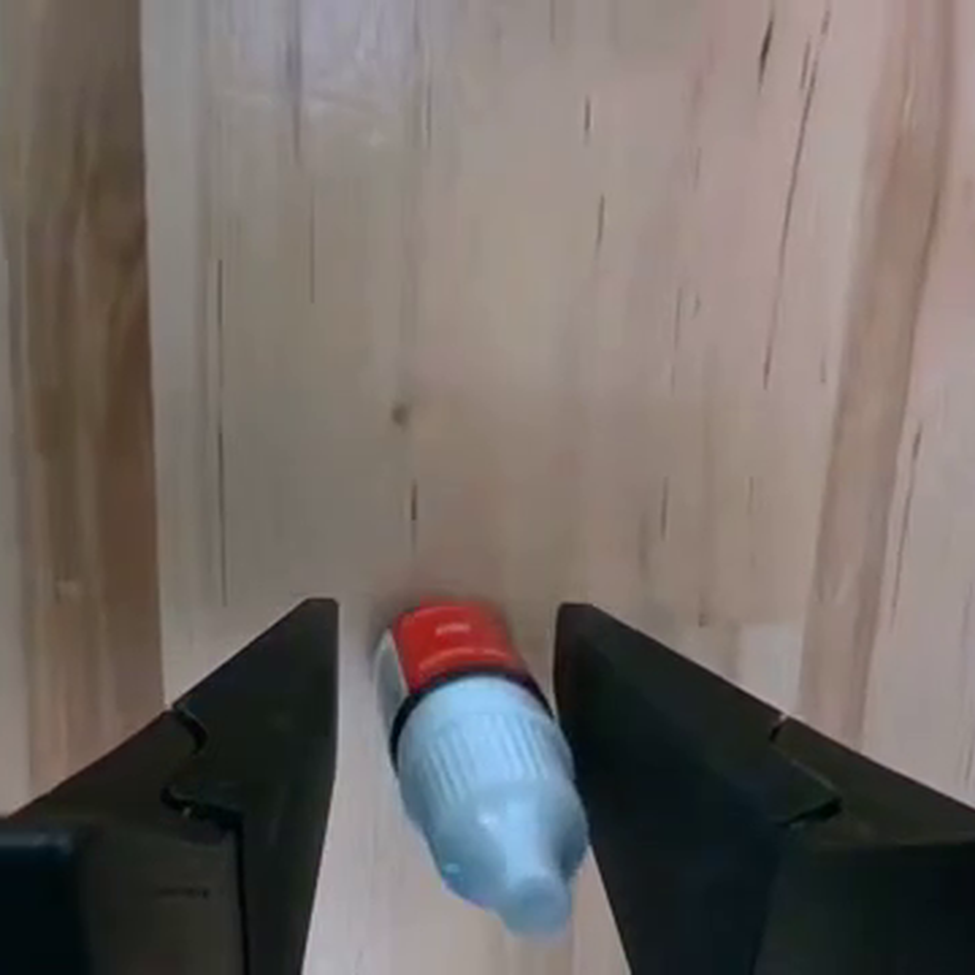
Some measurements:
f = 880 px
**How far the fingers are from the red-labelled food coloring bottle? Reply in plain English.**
Distance from the claw tips to the red-labelled food coloring bottle is estimated at 2.4 cm.

